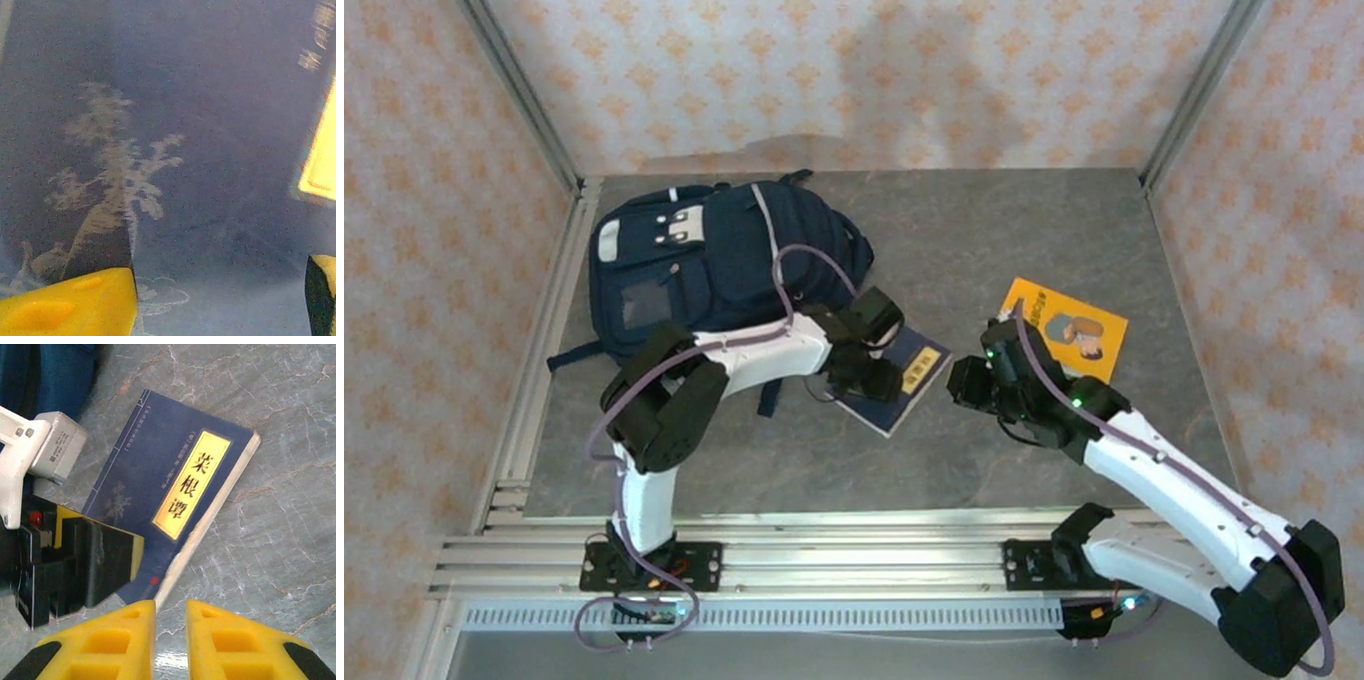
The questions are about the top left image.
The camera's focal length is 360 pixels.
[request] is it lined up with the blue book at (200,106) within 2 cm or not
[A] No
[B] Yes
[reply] A
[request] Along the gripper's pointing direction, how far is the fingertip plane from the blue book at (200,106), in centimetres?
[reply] 1.1 cm
